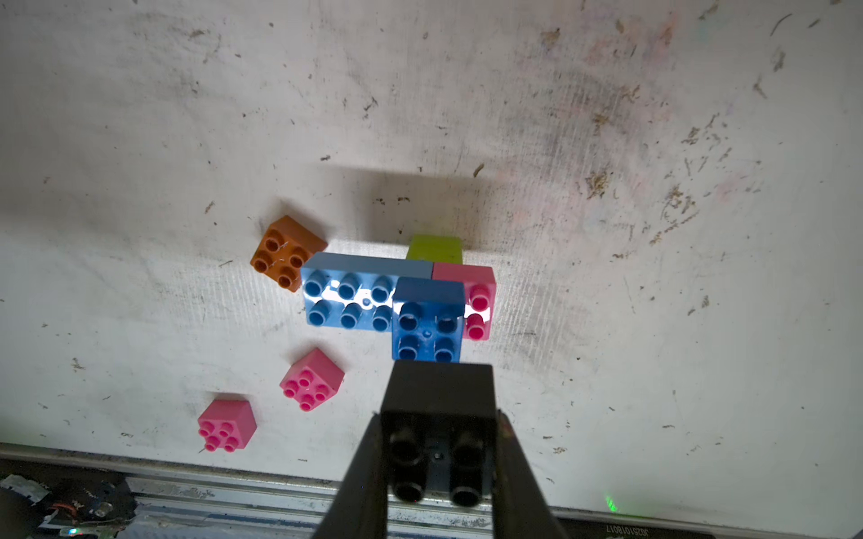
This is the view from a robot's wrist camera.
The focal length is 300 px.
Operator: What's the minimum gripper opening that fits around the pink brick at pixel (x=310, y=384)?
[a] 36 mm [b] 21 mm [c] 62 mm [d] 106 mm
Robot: a
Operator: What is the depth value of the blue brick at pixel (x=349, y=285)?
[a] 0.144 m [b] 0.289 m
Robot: a
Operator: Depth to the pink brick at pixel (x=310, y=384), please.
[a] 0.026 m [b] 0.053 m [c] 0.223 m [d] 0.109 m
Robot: c
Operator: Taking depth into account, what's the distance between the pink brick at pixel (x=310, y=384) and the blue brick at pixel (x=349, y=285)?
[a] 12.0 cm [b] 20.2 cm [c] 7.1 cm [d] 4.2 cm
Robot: a
